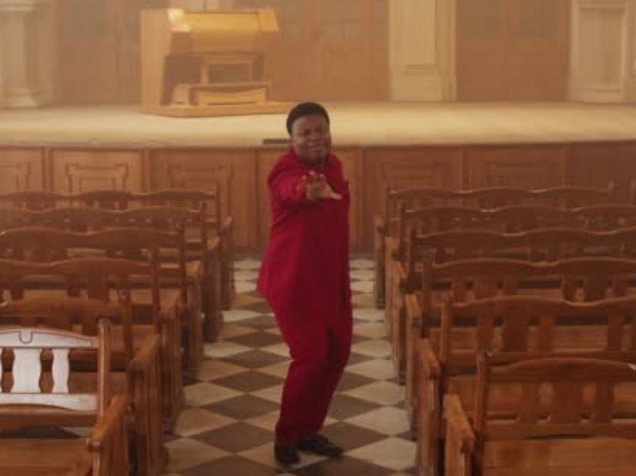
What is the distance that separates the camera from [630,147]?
29.1 feet

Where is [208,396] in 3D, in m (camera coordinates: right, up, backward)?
(-0.50, -0.73, -5.35)

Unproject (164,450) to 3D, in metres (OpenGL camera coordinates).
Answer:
(-0.58, -0.81, -4.46)

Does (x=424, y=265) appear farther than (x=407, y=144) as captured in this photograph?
No

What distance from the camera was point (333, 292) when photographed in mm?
4294

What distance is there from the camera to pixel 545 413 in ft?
11.5

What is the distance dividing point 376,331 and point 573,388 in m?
3.56

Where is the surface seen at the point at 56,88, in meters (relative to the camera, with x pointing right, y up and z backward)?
(-3.19, 1.82, -14.26)

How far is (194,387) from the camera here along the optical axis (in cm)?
549

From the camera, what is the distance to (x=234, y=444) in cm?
472

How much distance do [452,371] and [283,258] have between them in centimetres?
74

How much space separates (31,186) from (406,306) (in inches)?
193

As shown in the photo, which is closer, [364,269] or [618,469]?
[618,469]

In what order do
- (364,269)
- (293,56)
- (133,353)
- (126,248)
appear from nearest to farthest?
(133,353) → (126,248) → (364,269) → (293,56)

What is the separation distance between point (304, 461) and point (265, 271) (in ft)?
2.49

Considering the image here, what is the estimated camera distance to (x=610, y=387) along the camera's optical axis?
9.56ft

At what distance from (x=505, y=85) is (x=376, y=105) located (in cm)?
198

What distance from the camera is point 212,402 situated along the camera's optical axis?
5264mm

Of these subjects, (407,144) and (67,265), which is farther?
(407,144)

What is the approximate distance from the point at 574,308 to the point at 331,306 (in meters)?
1.19

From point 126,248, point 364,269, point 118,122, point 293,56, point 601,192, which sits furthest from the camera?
point 293,56

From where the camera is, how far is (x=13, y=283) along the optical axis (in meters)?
4.33

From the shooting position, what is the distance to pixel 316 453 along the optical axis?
4.53m
